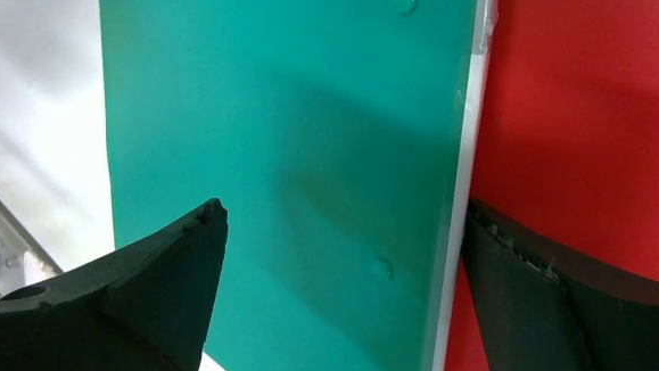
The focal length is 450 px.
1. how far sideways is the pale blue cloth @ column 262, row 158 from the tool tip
Not visible
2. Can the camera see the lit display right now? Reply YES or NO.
NO
3. Left of the end effector or right of it, where's the green folder @ column 274, row 90?
Left
